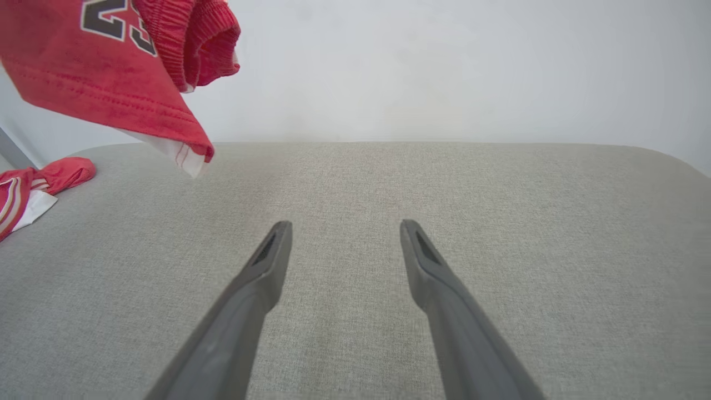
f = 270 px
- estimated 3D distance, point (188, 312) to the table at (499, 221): 28 centimeters.
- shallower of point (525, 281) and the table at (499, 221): Point (525, 281).
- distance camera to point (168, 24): 16 centimeters.
